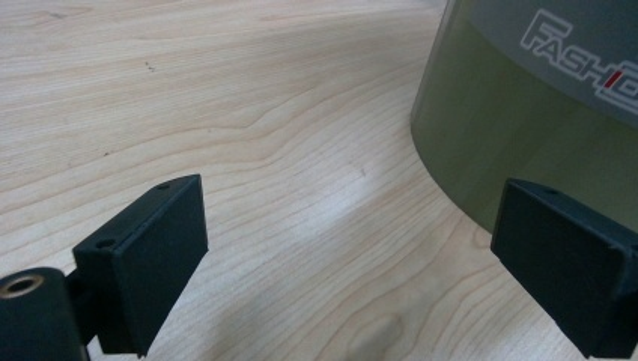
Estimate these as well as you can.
How far from the camera would you say the bin wall @ <527, 113> is? Measure in centimeters. 11.3 centimeters.
From this vantage point, how far off is the spot at <634, 191>? Measure in centimeters. 10.5 centimeters.
Need to know how much deeper the spot at <452, 211> is than the spot at <224, 248>. Measure in centimeters. 2.9 centimeters.
How far off is the spot at <360, 257> from whoever took this picture? Measure in centimeters. 13.4 centimeters.
Of the spot at <470, 179> and the spot at <619, 87>, which is a longer way from the camera? The spot at <470, 179>.
How far off is the spot at <184, 178> from whoever took this picture? Measure in centimeters. 9.2 centimeters.
Distance from the spot at <470, 179> to the bin wall @ <527, 113>? Measure in centimeters. 4.1 centimeters.
